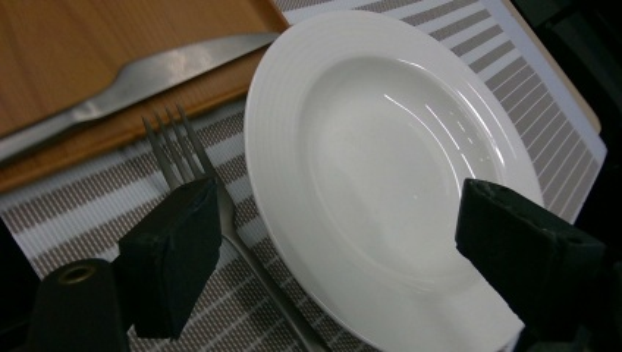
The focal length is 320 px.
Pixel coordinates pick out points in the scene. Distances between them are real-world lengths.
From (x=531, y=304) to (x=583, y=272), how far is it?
1.3cm

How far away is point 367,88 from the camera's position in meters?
0.218

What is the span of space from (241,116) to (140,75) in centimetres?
5.5

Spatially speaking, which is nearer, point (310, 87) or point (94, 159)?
point (94, 159)

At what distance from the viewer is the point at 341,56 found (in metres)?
0.196

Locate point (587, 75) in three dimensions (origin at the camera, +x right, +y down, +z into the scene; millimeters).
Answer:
(861, -311, 984)

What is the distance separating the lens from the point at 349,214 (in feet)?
0.609

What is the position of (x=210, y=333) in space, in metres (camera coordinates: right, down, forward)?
(-0.044, 0.070, 0.139)

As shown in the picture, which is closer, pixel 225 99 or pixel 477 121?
pixel 225 99

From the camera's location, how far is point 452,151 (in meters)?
0.231

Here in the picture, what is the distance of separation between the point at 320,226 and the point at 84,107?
0.121m

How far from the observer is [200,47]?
181 millimetres

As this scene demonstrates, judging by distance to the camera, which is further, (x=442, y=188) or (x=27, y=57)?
(x=442, y=188)

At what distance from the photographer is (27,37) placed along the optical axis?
0.148 metres

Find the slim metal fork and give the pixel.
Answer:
(192, 172)

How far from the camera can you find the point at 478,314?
0.166 m

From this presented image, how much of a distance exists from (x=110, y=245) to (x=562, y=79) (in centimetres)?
51.5

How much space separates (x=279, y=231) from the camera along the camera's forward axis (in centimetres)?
13.5
